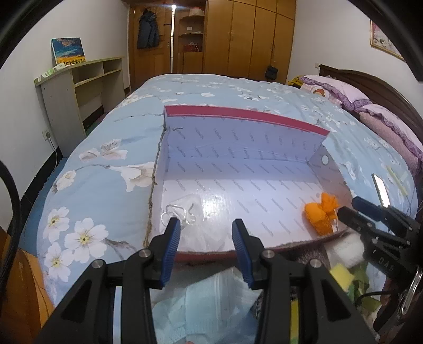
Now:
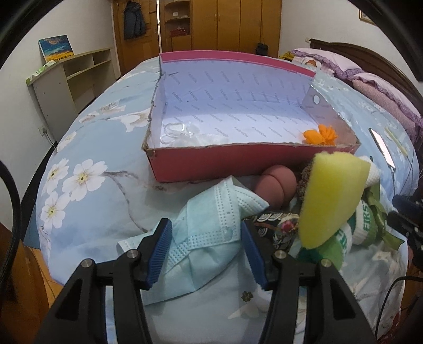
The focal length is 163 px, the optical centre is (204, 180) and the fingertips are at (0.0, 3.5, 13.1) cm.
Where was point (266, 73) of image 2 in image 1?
[278, 132]
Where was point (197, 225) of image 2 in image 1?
[195, 315]
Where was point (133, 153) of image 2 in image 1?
[133, 221]
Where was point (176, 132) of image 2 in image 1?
[177, 213]
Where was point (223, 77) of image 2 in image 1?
[232, 135]
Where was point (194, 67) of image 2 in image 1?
[203, 124]
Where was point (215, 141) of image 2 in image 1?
[215, 232]
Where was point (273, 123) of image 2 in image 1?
[277, 191]
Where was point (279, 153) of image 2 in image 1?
[276, 249]
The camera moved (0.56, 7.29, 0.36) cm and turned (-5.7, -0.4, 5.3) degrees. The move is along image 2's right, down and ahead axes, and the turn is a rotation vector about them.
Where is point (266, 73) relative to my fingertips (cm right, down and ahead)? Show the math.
In image 1: (278, 132)
Lens distortion: too large to triangulate
Depth by eye ≈ 21.6 cm
Right of the camera ≈ 10.4 cm
Down from the camera ≈ -18.0 cm
Offset = (right, down, depth) − fingertips = (10.4, -18.0, 21.6) − (0.0, 3.5, 13.1) = (10.4, -21.5, 8.5) cm
Between the fingers? no
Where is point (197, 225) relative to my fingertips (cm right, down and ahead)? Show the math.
In image 1: (195, 315)
Lens distortion: too large to triangulate
Depth by eye ≈ 10.9 cm
Right of the camera = (x − centre x) × depth ÷ focal length = (197 − 204) × 10.9 ÷ 163 = -0.5 cm
Down from the camera = (y − centre y) × depth ÷ focal length = (225 − 180) × 10.9 ÷ 163 = 3.0 cm
Offset = (right, down, depth) − fingertips = (-0.5, 3.0, 10.9) − (0.0, 3.5, 13.1) = (-0.5, -0.5, -2.2) cm
Between the fingers? yes
